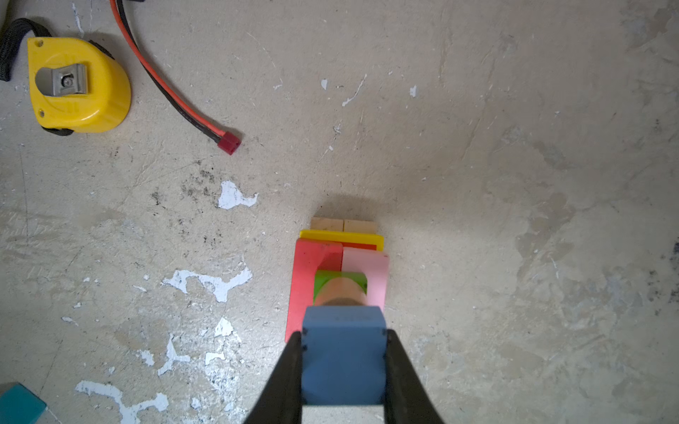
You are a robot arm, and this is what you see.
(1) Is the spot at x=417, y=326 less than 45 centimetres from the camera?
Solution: yes
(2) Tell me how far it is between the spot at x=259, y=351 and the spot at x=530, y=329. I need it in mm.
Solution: 221 millimetres
